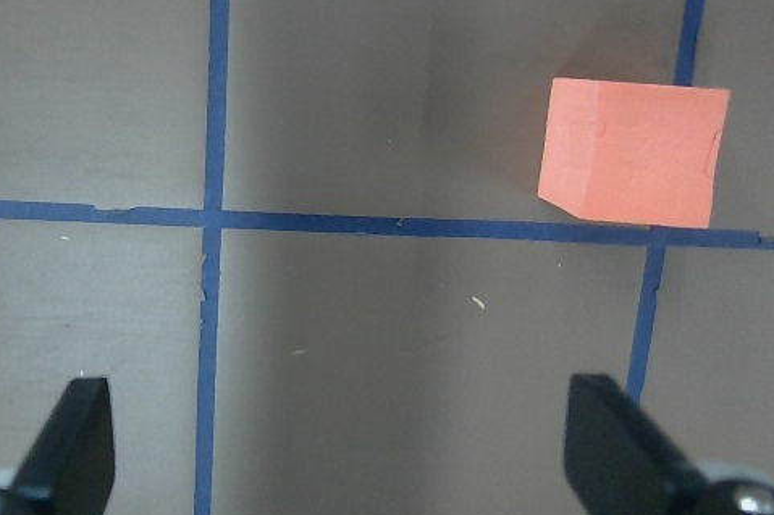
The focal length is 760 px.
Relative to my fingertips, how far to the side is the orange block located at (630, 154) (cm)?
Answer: right 13.9
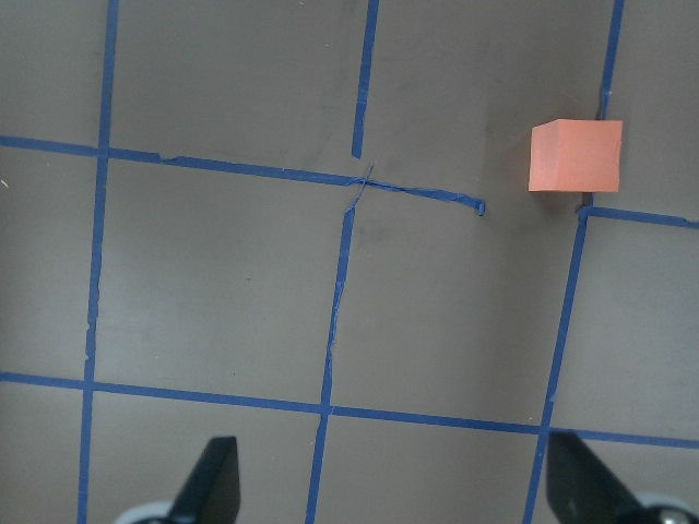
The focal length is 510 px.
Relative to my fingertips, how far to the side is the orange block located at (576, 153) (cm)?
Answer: right 18.2
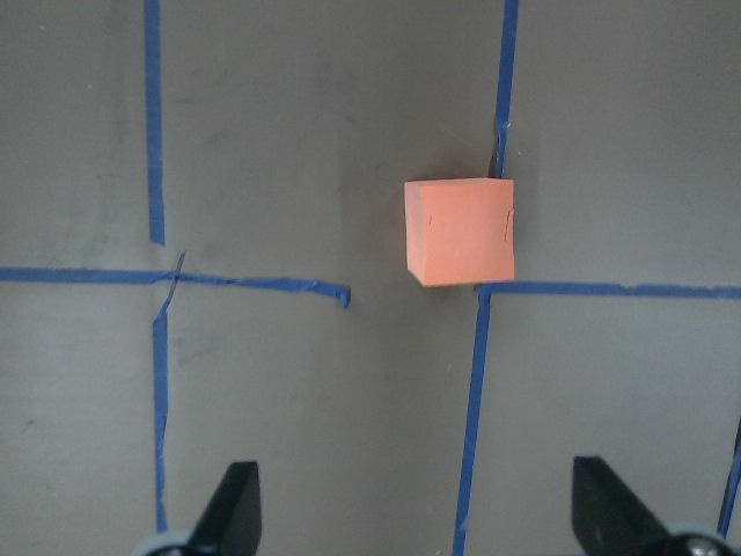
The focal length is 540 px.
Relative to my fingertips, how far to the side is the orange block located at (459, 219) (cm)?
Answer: right 3.9
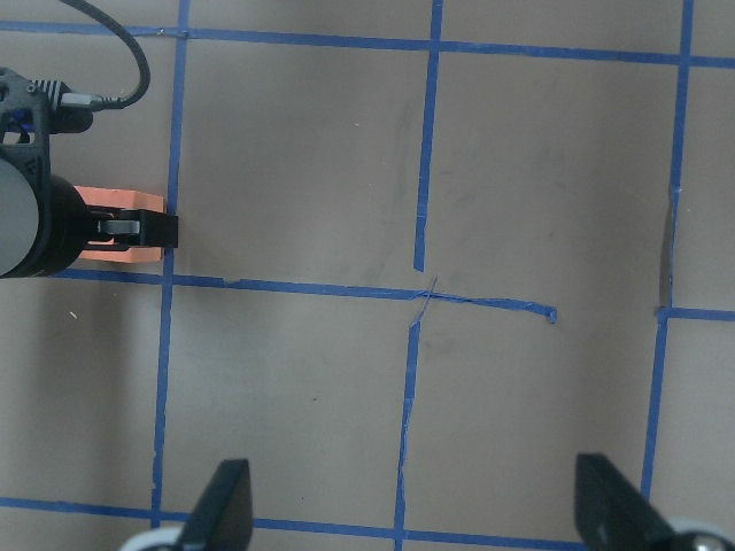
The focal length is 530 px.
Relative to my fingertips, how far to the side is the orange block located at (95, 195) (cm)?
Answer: left 25.0
